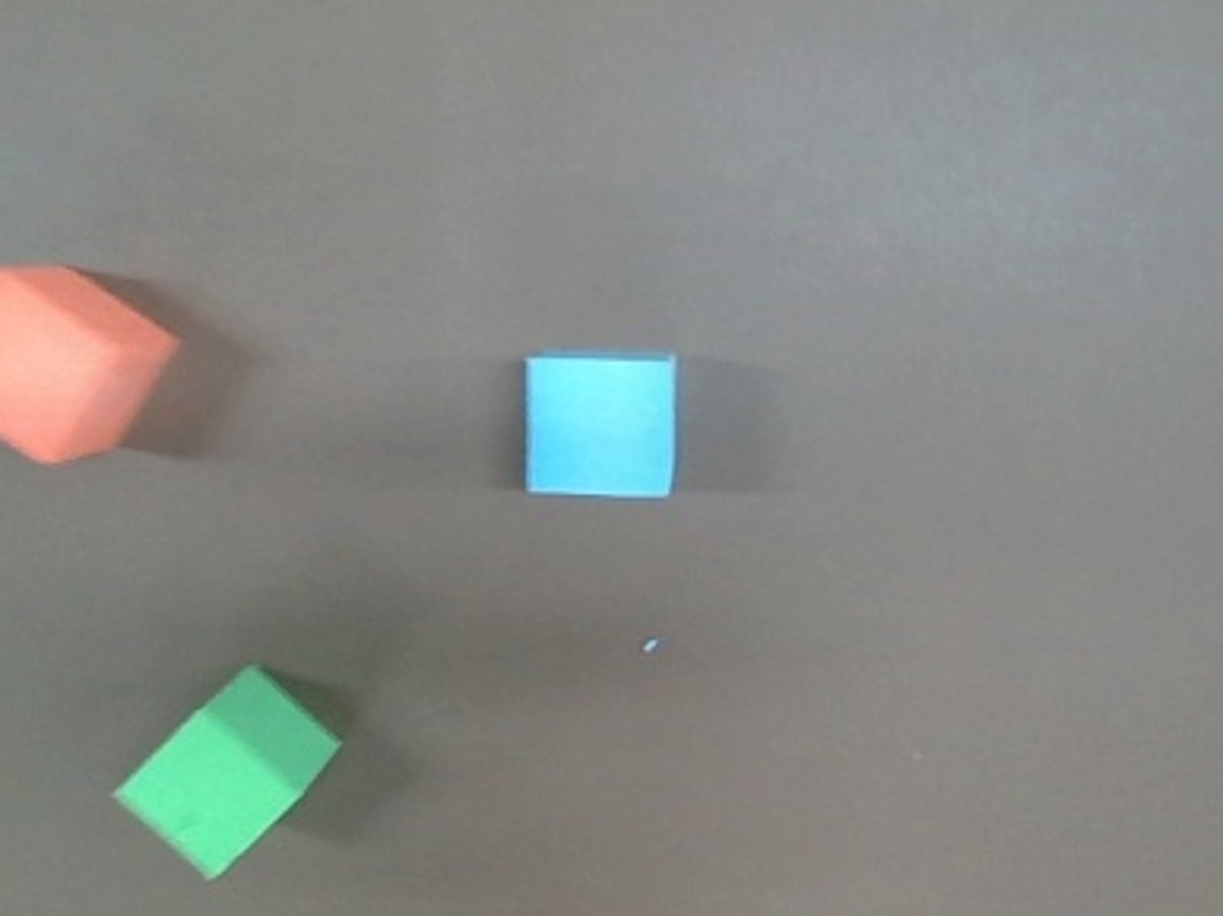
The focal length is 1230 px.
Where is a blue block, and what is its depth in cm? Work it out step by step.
Position in the image: (603, 407)
Edge pixels: (527, 424), (673, 424)
Size in the image = 673 - 527 = 146 px
True size ~ 6.2 cm
Distance = focal length * true size / size in the image = 1230 * 6.2 / 146 = 52.2 cm
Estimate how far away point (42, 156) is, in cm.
55.6
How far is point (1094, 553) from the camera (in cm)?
60.3
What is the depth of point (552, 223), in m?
0.567
